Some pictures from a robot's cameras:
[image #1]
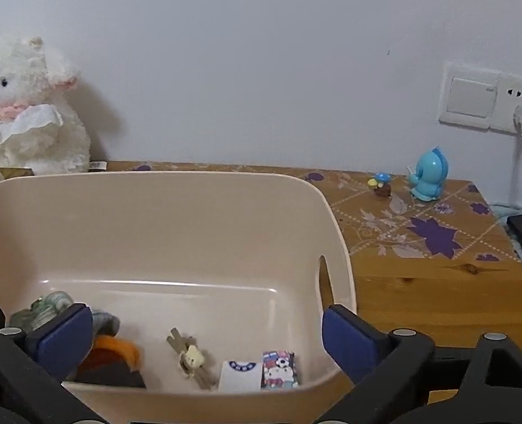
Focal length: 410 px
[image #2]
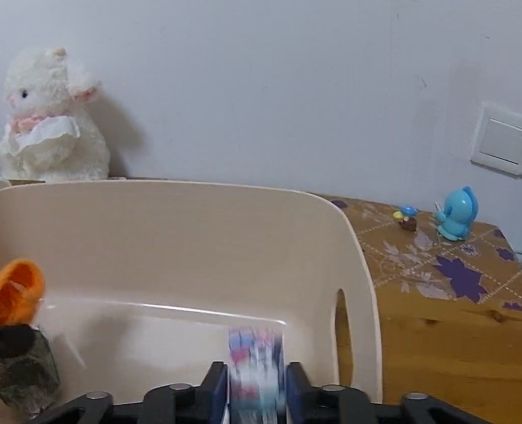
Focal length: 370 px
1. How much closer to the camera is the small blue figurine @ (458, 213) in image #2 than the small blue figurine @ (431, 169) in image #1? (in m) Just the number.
0.083
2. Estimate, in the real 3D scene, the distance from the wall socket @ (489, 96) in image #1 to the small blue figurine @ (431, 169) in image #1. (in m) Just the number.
0.160
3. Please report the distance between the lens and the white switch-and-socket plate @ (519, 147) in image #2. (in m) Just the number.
0.449
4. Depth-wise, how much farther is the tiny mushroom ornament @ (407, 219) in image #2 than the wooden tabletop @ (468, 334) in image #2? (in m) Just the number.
0.158
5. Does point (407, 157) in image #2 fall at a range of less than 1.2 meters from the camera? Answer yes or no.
yes
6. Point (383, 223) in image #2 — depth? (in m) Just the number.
0.477
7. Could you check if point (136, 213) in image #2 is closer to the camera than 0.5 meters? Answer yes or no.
yes
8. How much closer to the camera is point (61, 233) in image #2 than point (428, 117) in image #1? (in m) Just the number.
0.274
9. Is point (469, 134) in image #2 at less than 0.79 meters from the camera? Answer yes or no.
yes
